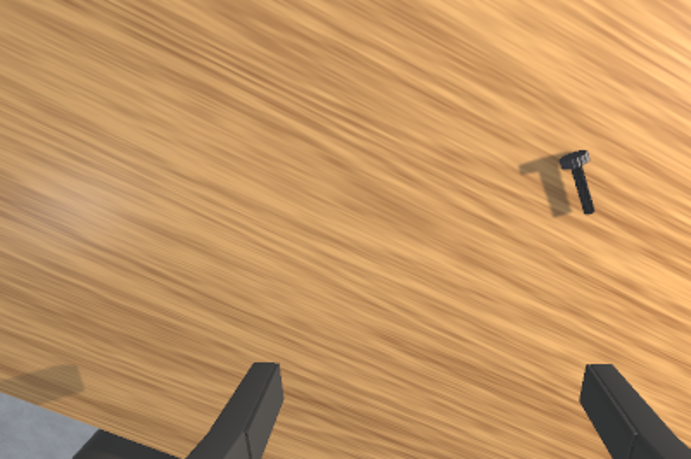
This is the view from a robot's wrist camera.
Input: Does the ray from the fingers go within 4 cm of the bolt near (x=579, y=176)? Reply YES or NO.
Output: NO.
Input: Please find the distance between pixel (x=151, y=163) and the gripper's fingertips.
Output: 20.1 cm.
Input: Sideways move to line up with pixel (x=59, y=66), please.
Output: Left: 18.9 cm.
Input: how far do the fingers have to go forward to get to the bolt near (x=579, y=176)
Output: 10.6 cm.
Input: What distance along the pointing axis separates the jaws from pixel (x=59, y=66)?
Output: 12.1 cm.
